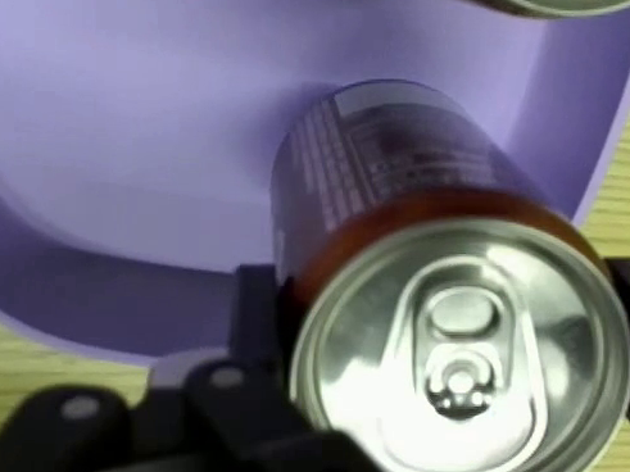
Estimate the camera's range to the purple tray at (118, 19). Roughly 23 cm.
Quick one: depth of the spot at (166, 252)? Looks like 26 cm.
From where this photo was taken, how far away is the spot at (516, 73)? 27 cm or so.
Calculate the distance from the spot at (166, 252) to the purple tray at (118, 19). roughly 7 cm
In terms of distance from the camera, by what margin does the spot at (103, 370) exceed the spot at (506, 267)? Just about 13 cm.
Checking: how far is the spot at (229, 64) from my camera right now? Looks like 25 cm.
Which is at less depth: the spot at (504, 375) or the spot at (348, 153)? The spot at (504, 375), I think.
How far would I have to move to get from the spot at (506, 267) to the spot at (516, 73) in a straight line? About 13 cm, straight-line.
